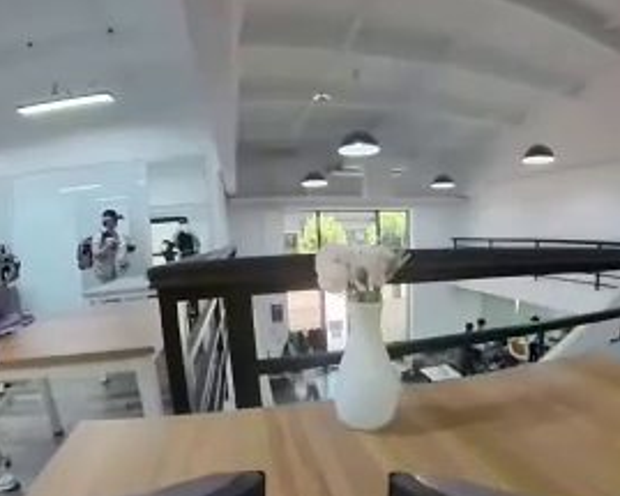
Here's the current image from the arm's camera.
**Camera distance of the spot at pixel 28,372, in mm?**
Looks like 880 millimeters.

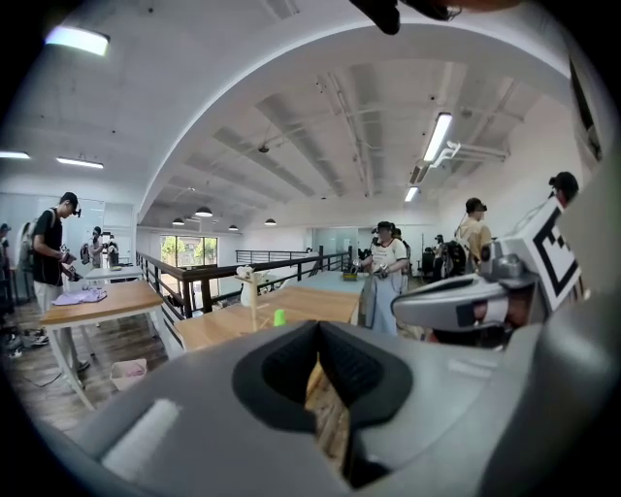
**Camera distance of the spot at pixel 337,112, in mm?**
Looks like 1925 millimeters.

